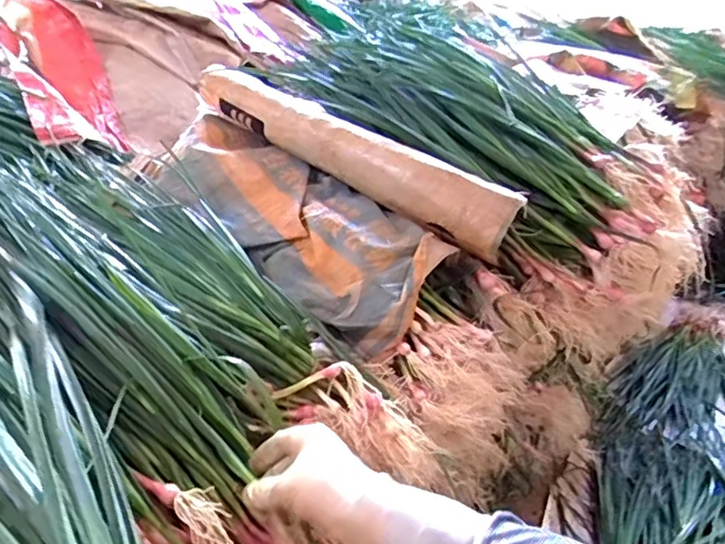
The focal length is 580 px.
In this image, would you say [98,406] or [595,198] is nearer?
[98,406]

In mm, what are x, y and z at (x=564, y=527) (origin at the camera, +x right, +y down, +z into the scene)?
(351, 441, 1006)

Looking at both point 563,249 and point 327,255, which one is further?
point 563,249

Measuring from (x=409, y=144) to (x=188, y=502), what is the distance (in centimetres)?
47.7

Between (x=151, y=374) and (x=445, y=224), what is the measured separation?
34.7cm

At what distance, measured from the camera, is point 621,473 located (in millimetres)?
1081

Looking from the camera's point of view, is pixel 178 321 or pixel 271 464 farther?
pixel 178 321

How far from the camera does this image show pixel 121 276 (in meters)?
0.568

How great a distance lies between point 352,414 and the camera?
54.2 centimetres

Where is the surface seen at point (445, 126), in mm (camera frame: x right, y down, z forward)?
(108, -189, 748)

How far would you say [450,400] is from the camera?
1.947 ft

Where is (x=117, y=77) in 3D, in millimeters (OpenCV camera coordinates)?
(-442, -352, 1056)

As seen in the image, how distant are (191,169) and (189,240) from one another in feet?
0.433

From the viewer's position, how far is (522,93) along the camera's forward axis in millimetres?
802

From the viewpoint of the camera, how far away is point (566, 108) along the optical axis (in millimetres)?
807

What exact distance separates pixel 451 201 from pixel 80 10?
91.9cm

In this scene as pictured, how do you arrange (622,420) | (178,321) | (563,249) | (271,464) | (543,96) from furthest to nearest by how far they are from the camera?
(622,420) > (543,96) > (563,249) > (178,321) > (271,464)

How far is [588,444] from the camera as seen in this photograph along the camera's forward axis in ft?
3.723

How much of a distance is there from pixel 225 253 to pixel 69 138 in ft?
1.198

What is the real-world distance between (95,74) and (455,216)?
74.2cm

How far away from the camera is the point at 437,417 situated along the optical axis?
57.8 cm

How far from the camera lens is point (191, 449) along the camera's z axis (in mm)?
498

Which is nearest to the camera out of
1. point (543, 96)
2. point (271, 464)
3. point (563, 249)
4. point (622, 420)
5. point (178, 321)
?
point (271, 464)
